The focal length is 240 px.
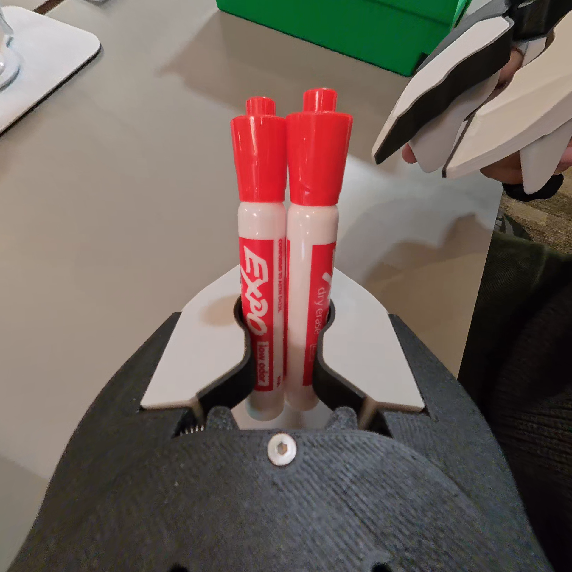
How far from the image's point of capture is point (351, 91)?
0.267 metres

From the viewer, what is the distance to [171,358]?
0.075 m

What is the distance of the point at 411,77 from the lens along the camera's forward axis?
27.5 centimetres

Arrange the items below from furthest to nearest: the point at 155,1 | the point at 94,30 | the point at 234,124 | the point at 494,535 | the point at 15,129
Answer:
the point at 155,1, the point at 94,30, the point at 15,129, the point at 234,124, the point at 494,535

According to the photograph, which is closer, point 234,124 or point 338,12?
point 234,124

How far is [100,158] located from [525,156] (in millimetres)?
321

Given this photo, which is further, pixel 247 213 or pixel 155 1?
pixel 155 1

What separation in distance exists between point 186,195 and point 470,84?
0.214 meters

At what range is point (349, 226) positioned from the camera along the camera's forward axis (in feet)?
0.697

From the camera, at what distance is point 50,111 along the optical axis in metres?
0.254

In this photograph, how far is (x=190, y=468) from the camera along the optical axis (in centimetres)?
4.7

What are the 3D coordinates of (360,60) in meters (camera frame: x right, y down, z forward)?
(0.088, -0.267, 0.284)

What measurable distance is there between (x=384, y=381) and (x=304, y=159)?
66 mm

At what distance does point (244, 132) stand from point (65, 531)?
9.4 cm

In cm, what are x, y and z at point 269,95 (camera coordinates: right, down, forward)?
(-1.8, -21.0, 26.5)

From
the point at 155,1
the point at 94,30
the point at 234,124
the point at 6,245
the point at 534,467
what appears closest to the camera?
the point at 234,124

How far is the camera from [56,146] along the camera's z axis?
23.9 cm

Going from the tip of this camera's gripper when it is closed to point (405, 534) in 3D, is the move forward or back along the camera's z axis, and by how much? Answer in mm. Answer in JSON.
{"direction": "back", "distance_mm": 105}

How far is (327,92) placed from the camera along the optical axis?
62 millimetres

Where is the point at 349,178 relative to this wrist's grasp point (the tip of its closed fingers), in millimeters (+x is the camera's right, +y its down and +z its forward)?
(62, -94, 85)

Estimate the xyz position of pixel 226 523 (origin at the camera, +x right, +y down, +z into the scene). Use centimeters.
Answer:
(-1.0, 4.0, 4.1)

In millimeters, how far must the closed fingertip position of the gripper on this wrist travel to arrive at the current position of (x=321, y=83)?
257

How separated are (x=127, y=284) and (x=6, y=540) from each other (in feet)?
0.538

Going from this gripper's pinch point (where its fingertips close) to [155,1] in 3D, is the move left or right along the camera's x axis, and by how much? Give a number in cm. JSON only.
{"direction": "left", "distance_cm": 17.2}

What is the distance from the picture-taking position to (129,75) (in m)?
0.274

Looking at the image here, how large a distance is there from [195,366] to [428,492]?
0.202 ft
